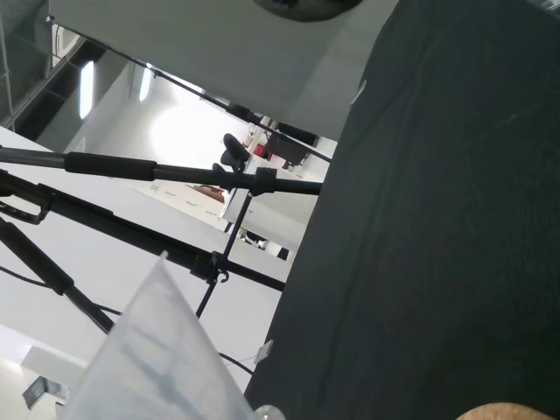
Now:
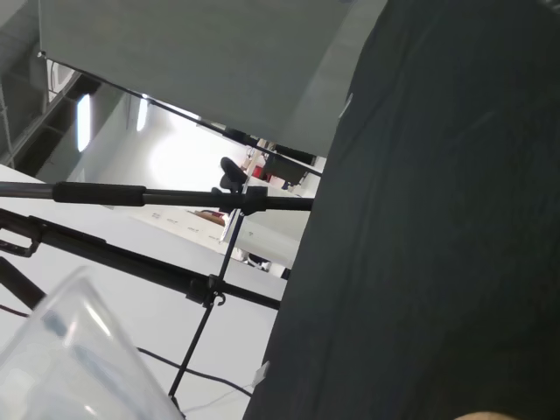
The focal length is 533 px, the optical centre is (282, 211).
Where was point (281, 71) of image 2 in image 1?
[291, 50]
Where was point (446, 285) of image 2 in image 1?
[462, 281]
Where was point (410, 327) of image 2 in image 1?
[423, 318]
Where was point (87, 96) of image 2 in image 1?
[91, 63]
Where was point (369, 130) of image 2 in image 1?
[384, 120]
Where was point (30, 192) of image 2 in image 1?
[40, 160]
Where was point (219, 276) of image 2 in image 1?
[223, 255]
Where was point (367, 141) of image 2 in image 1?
[382, 131]
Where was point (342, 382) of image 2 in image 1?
[351, 365]
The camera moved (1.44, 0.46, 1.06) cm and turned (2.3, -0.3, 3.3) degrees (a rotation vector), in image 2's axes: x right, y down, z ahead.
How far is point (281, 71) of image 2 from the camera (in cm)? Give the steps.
Match in image 1: (291, 50)
Lens distortion: small
Without the rotation = (291, 50) rotated by (-2.3, 0.3, -3.3) degrees = (285, 73)
Disparity in x = 285 - 281 = 4 px, too small to triangulate
Depth ≈ 193.1 cm
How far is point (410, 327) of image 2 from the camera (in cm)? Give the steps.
Match in image 1: (423, 318)
Lens distortion: small
Without the rotation = (423, 318) rotated by (-2.3, 0.3, -3.3) degrees = (434, 332)
Disparity in x = 434 - 410 = 24 px
Pixels from centre = 434 - 282 = 152 px
Depth = (focal length * move right - pixels from centre * move ahead) / disparity = (533 * 1.44 - 152 * 1.06) / 24 = (767.52 - 161.12) / 24 = 606.4 / 24 = 25.3 cm
